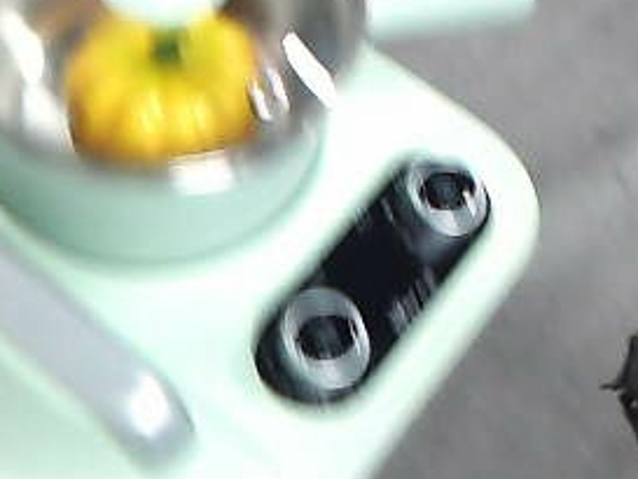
Distance of the surface at <286, 302> from the lens?
=> Approx. 17.2 in.
how far between the surface at <68, 160> and the pumpkin located at <160, 87>
=> Approx. 2.6 in.
Please tell me whether the surface at <132, 410> or the pumpkin located at <160, 87> is farther from the camera.
=> The pumpkin located at <160, 87>.
Report the depth value at the surface at <351, 61>.
=> Approx. 15.0 in.
How far off is the surface at <132, 410> from the surface at <206, 103>?
=> Approx. 4.9 in.
Quick one: depth of the surface at <206, 103>?
=> Approx. 16.0 in.
